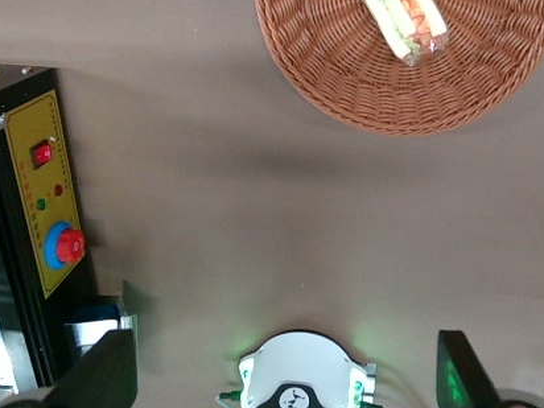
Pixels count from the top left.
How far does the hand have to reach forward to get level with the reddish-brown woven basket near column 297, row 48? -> approximately 393 millimetres
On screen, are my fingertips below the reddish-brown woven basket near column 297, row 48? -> yes
